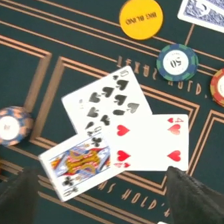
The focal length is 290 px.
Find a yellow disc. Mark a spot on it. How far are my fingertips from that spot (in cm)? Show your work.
Where the fingertips would meet: pixel (100, 189), depth ≈ 14.8 cm
Yellow disc: pixel (141, 17), depth ≈ 32.3 cm
Forward = object depth − fingertip depth = 32.3 − 14.8 = 17.5 cm
Right of the fingertips ≈ 4.3 cm
Down from the fingertips ≈ -16.2 cm
Distance = √(forward² + right² + down²) = √(17.5² + 4.3² + (-16.2)²) = 24.2 cm
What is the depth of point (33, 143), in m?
0.348
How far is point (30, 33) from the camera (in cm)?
34.5
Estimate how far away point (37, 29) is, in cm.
34.4
